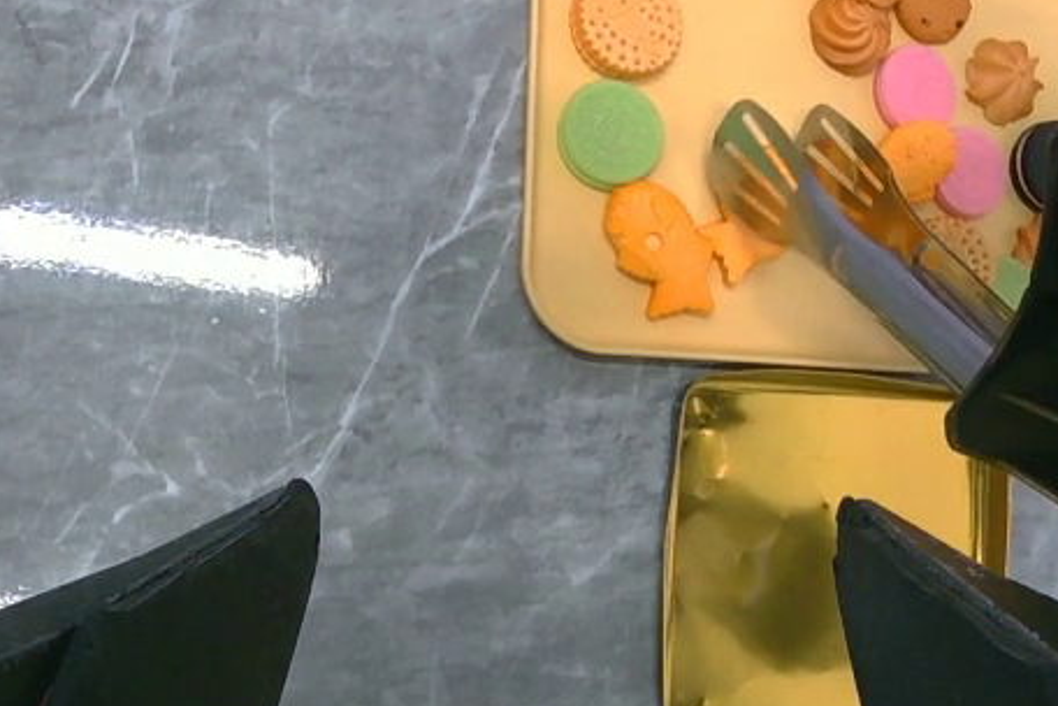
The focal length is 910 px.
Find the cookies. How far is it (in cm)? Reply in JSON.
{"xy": [629, 19], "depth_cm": 37.7}
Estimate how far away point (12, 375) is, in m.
0.31
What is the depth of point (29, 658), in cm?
7.9
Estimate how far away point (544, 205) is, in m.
0.37
